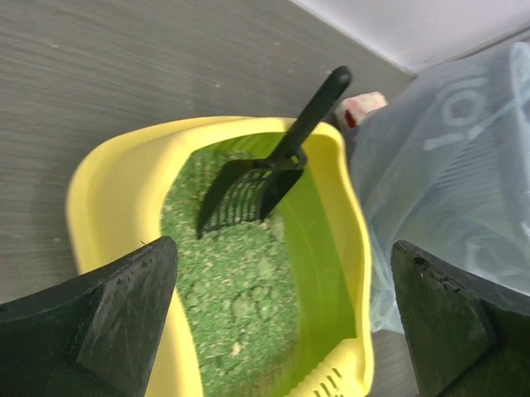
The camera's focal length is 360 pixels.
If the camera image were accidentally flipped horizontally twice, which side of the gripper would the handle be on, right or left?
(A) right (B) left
A
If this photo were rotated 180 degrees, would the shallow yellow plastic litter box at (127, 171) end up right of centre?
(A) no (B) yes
B
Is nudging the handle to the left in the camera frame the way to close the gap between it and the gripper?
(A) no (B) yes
B
